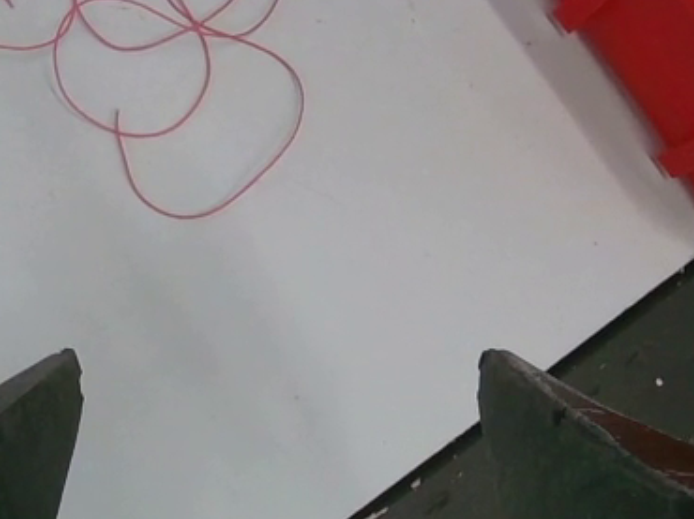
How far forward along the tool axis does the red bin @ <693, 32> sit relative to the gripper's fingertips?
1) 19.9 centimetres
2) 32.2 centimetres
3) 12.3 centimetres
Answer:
1
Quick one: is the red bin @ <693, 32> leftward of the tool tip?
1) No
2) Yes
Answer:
1
